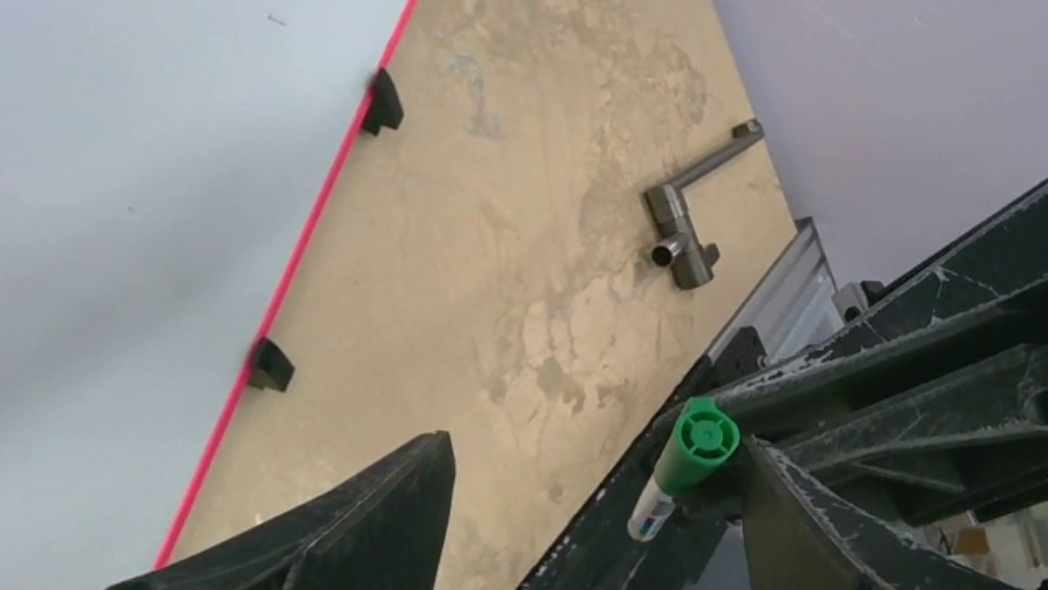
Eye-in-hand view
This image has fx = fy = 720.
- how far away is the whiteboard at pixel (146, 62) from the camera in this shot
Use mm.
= 236
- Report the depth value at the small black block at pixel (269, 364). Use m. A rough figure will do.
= 0.31
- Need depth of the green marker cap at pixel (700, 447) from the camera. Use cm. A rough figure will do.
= 14
